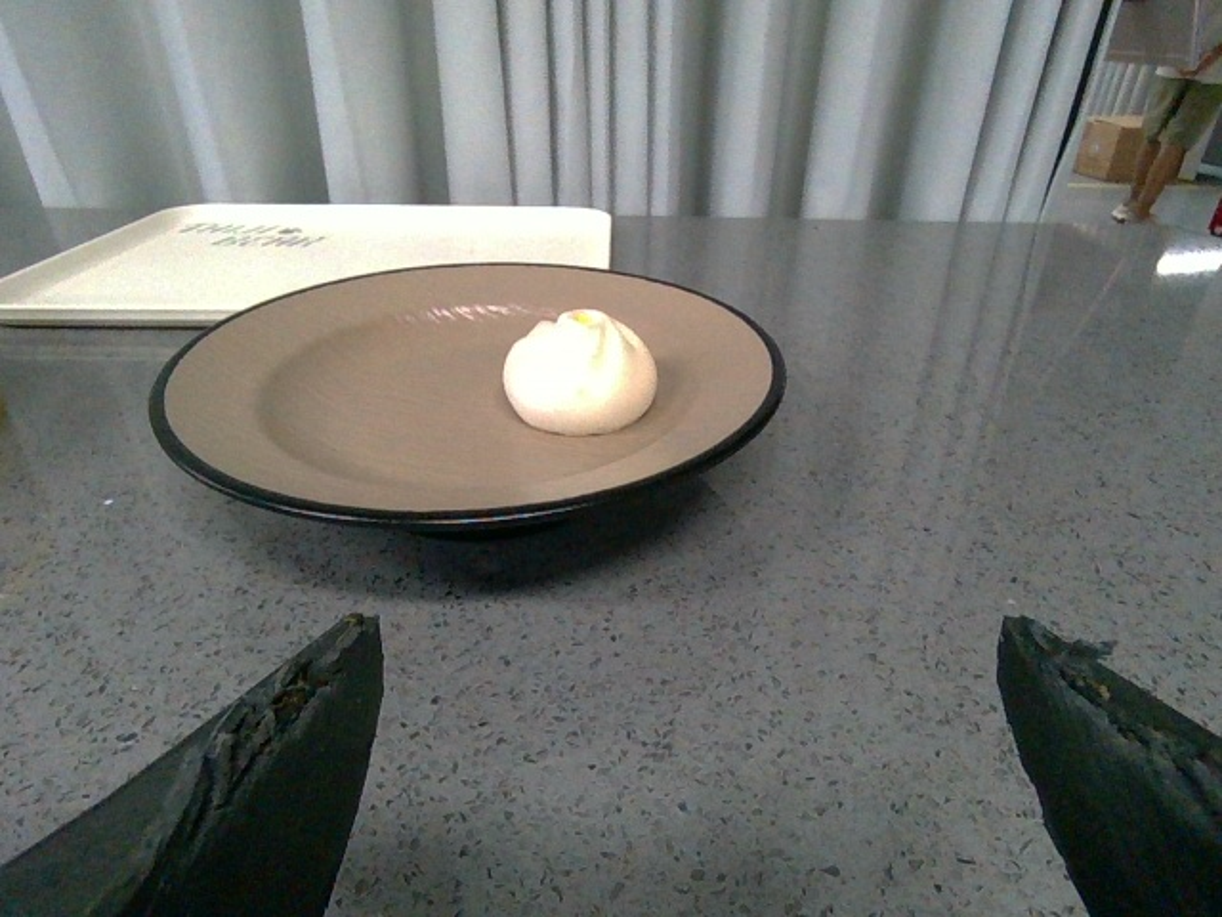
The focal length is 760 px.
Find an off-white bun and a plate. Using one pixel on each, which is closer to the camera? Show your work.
Off-white bun: at (579, 377), depth ≈ 26.8 cm
Plate: at (346, 400), depth ≈ 29.9 cm
Depths: 26.8 < 29.9
Closer to the camera: off-white bun
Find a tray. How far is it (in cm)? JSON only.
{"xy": [188, 266], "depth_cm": 54.1}
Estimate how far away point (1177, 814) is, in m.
0.07
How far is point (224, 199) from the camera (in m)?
0.70
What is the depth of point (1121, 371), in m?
0.40
